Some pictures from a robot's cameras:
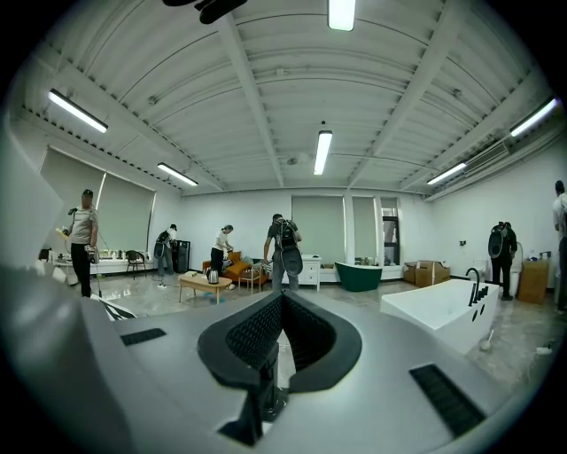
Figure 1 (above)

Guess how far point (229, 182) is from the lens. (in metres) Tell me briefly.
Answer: Its depth is about 3.87 metres.
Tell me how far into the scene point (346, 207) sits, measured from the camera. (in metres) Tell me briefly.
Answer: It's about 3.72 metres away.
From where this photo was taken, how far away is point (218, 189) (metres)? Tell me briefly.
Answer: Its depth is about 3.74 metres.
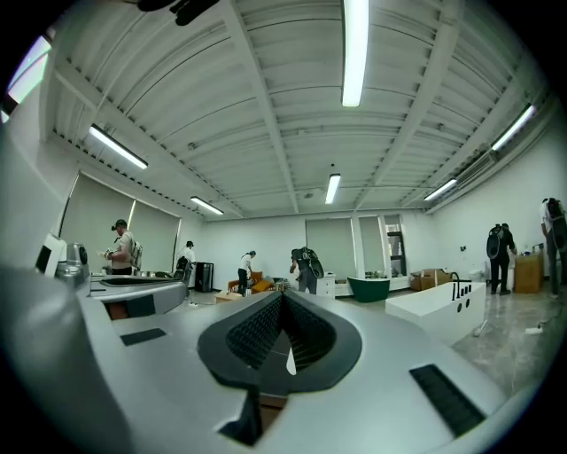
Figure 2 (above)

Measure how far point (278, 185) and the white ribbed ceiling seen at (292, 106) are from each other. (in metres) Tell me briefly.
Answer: It's about 1.82 metres.
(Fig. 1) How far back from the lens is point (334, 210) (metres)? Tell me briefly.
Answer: About 3.80 metres.
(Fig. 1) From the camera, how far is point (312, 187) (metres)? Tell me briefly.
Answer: About 3.83 metres from the camera.
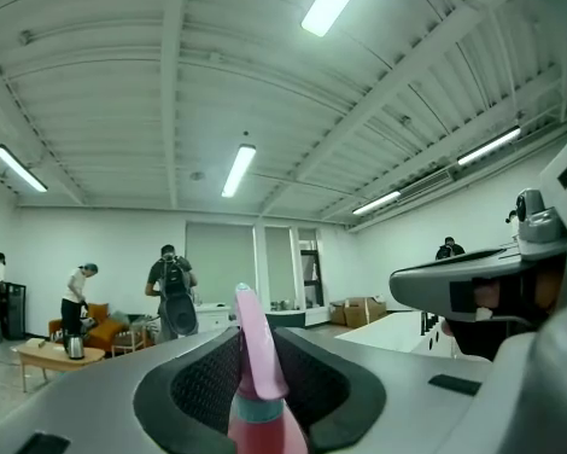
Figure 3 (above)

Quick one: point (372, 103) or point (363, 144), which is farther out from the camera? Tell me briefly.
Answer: Point (363, 144) is farther.
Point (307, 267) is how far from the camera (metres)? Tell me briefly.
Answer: About 4.85 metres.
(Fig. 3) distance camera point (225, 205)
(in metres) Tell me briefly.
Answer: Around 3.77 metres.
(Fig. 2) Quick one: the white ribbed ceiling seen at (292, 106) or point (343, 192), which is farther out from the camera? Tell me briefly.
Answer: point (343, 192)
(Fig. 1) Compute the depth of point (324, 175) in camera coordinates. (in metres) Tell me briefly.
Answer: Depth: 3.42 metres.
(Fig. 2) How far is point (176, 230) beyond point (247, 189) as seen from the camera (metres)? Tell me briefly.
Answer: Point (176, 230) is farther by 0.69 metres.
